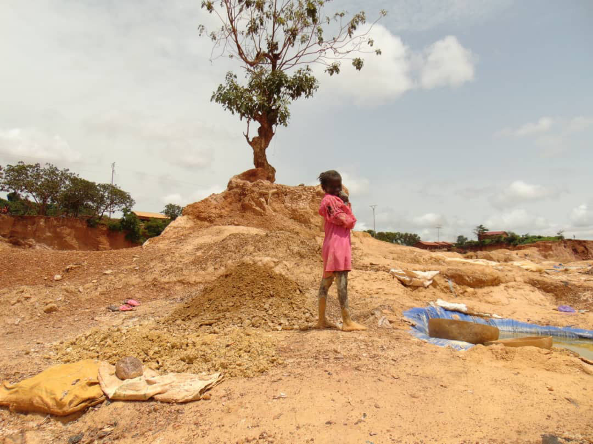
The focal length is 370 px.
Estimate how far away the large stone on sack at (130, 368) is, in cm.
247.5
